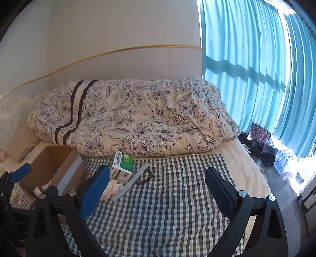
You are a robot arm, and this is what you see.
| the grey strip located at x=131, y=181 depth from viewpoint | 42.5 cm. |
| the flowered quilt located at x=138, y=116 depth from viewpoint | 67.0 cm. |
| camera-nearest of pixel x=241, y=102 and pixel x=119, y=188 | Pixel x=119, y=188. |
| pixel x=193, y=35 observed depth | 88.9 cm. |
